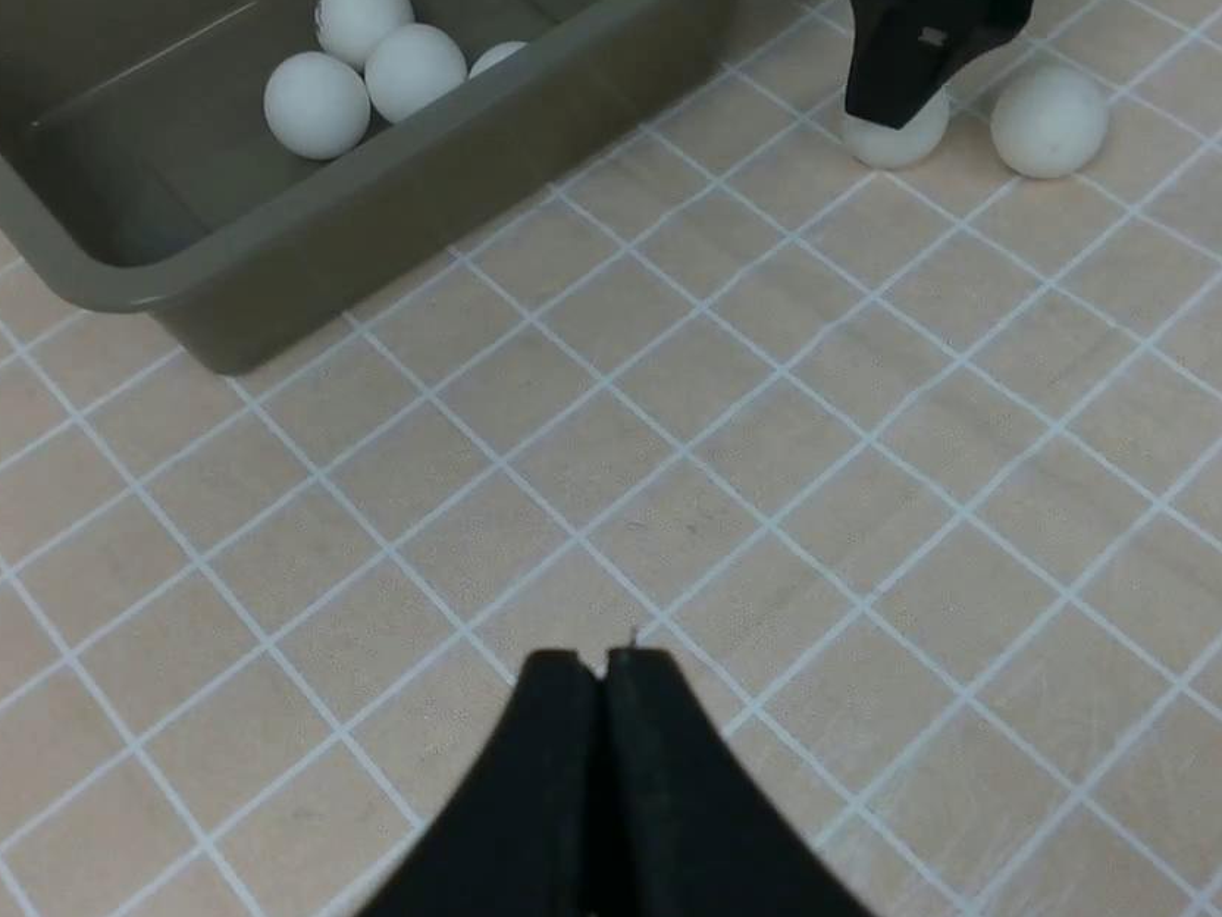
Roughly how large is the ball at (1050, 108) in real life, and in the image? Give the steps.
Physical size ≈ 4.1 cm
Edges: (1050, 65), (1050, 178)
Size in pixels = 178 - 65 = 113 px
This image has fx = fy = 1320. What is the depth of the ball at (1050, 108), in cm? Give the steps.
Distance = focal length * physical size / size in pixels = 1320 * 4.1 / 113 = 47.9 cm
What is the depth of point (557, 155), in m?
0.498
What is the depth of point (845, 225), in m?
0.495
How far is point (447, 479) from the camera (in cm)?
44.3
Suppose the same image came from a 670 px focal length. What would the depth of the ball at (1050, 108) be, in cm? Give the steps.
Distance = focal length * physical size / size in pixels = 670 * 4.1 / 113 = 24.3 cm
